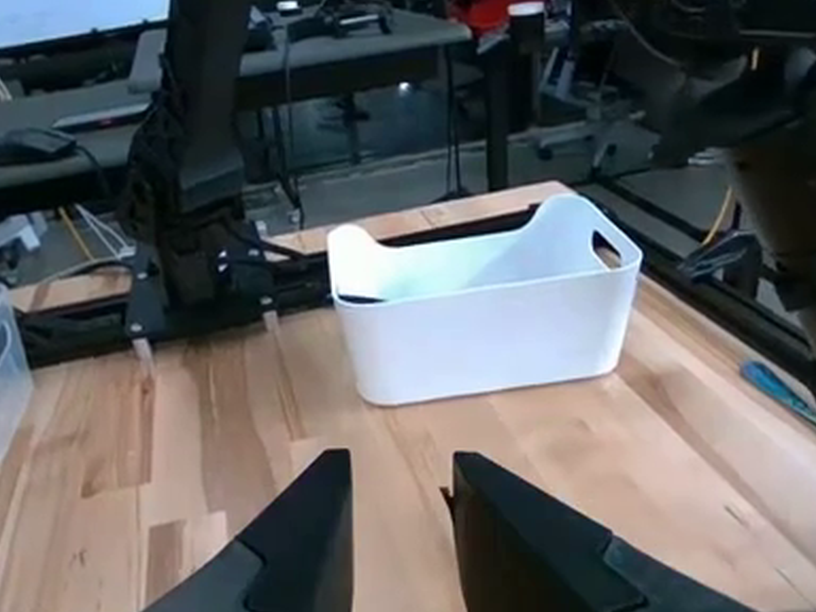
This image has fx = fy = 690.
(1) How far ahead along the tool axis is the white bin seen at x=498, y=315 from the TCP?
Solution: It's 0.310 meters.
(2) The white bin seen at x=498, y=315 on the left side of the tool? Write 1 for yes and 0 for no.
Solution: 0
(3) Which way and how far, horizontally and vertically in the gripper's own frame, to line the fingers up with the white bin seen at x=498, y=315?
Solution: Go 0.083 meters to the right and 0.070 meters down.
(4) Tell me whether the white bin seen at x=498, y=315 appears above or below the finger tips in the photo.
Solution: The white bin seen at x=498, y=315 appears above the finger tips in the photo.
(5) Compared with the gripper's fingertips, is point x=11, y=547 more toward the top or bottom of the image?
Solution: Point x=11, y=547 is nearer the bottom of the image than the gripper's fingertips.
